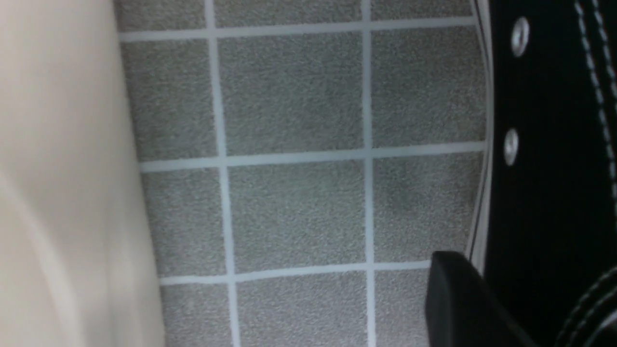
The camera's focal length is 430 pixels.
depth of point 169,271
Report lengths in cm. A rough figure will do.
about 14 cm

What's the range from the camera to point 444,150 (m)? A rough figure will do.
about 0.14 m

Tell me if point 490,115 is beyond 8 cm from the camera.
yes

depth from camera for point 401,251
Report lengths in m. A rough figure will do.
about 0.15 m

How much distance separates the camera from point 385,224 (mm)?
about 146 mm

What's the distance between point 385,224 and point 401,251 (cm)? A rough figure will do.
about 1 cm

